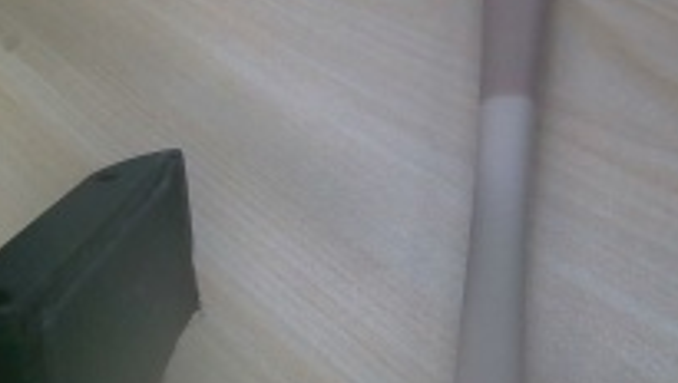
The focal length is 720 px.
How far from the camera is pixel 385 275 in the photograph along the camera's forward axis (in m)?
0.176

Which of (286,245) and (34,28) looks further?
(34,28)

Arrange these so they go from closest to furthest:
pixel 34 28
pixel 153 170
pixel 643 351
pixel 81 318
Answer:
pixel 81 318 < pixel 153 170 < pixel 643 351 < pixel 34 28

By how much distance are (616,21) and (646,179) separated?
1.96 inches

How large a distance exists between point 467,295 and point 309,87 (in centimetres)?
7.9

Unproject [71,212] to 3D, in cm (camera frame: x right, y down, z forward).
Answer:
(-2.8, 0.2, 8.2)

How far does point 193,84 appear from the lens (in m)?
0.217

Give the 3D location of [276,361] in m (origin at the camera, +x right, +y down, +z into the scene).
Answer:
(-0.014, 0.040, 0.175)

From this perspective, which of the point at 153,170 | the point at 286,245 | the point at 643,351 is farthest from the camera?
the point at 286,245

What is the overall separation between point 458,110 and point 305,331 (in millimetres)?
69

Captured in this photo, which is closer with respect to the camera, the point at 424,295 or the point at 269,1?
the point at 424,295

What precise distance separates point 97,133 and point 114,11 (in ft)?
0.152

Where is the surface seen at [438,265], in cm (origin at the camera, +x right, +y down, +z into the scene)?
(2.4, 1.8, 17.4)

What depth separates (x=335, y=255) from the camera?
182 millimetres

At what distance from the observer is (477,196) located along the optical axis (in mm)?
170

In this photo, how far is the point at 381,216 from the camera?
7.22 inches

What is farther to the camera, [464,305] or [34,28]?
[34,28]

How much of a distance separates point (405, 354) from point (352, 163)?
0.172 ft

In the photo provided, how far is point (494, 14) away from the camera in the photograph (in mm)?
189

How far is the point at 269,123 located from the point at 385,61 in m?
0.037

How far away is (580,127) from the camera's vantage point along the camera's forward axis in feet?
0.591

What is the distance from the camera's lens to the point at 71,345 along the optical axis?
6.9 cm

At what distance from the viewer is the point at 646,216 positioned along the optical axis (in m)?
0.166
